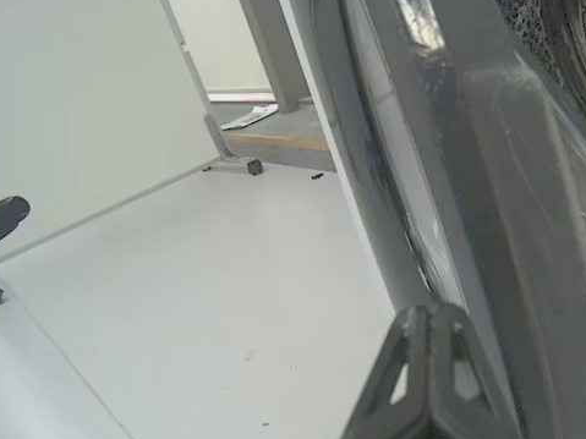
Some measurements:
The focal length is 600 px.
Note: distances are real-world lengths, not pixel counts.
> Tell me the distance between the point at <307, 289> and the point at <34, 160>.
around 1.2 m
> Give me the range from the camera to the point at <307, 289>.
around 1.4 m
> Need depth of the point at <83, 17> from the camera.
around 2.1 m
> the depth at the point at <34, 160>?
around 2.1 m
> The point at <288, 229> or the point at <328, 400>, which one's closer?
the point at <328, 400>
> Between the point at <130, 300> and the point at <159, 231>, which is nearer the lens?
the point at <130, 300>
